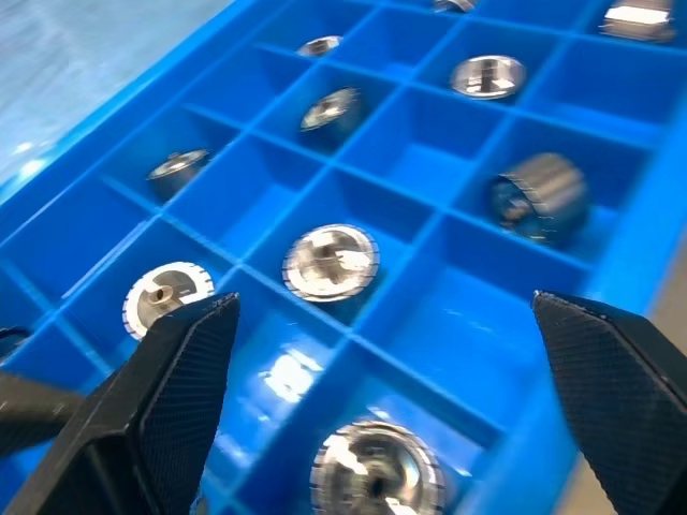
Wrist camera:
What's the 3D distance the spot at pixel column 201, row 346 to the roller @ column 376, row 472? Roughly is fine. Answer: 3 inches
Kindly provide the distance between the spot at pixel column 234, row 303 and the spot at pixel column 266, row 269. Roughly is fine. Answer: 3 inches
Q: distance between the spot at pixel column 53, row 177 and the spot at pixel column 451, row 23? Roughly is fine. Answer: 8 inches
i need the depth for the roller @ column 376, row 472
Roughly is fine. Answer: 5 inches
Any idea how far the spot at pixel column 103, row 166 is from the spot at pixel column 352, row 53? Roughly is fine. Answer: 6 inches
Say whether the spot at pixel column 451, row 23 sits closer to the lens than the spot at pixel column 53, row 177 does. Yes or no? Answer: no
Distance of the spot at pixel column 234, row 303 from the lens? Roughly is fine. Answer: 4 inches
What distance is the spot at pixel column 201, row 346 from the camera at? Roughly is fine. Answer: 3 inches
